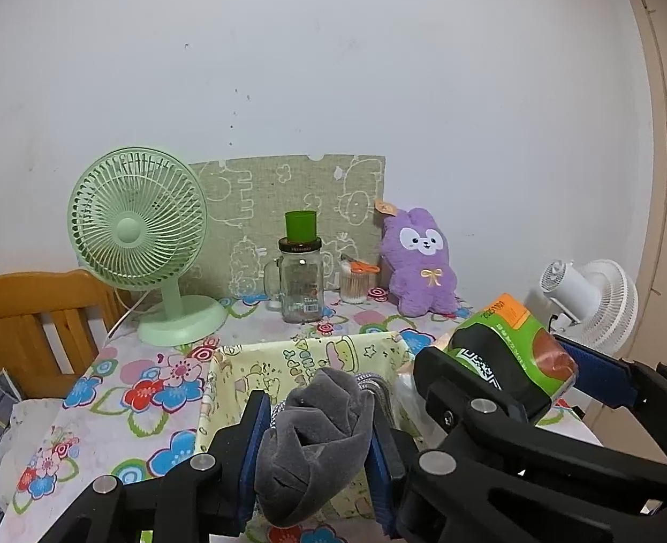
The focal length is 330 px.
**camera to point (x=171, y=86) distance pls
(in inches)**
20.1in

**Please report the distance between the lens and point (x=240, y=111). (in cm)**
55.9cm

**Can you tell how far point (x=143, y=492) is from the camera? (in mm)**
54mm

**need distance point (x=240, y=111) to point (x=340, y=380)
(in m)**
0.598m

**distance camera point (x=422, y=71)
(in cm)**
58.5cm

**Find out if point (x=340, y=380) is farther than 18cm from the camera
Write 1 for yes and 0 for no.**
0

